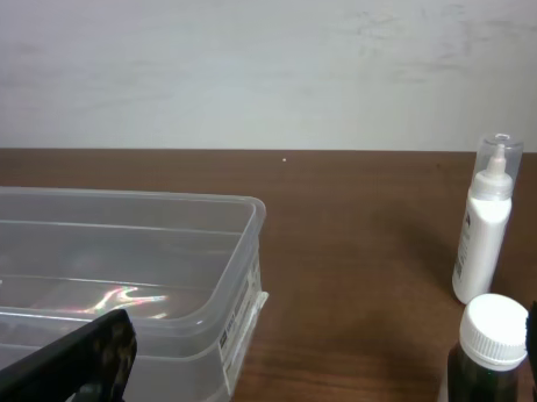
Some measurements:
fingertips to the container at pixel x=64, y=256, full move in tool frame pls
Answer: left: 237 mm / down: 130 mm / forward: 221 mm
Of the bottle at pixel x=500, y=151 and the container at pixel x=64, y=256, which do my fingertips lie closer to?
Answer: bottle
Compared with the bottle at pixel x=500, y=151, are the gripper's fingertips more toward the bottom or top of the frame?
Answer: bottom
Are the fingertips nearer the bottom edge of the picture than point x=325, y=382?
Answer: no
